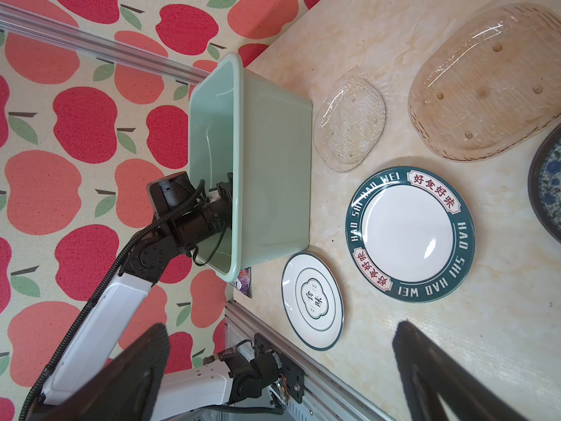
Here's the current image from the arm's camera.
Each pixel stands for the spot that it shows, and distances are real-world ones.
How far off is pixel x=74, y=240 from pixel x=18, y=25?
I'd say 0.474 metres.
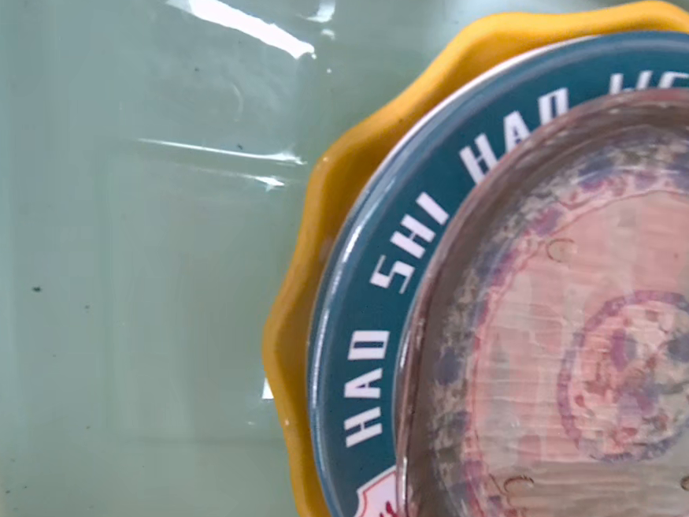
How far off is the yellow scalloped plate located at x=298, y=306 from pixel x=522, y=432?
I'd say 0.072 metres.
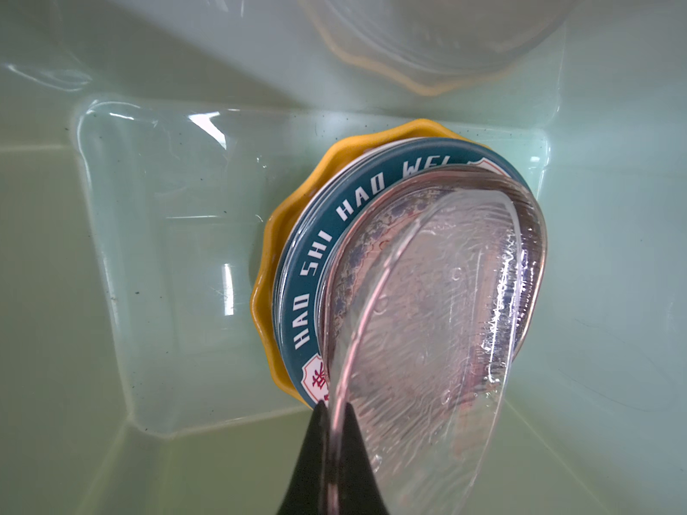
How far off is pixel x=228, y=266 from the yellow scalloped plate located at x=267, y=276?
I'd say 0.035 metres.
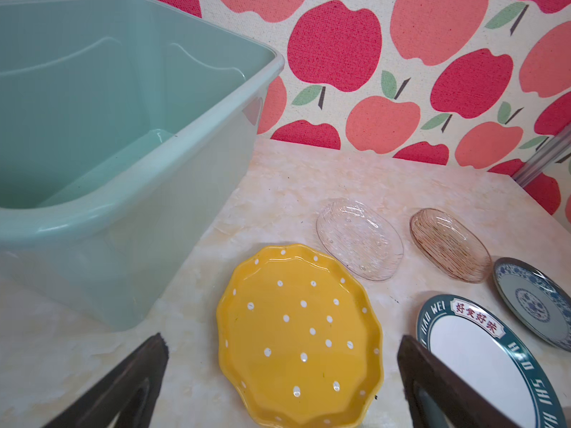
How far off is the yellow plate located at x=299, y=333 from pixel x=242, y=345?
I'd say 0.067 metres.
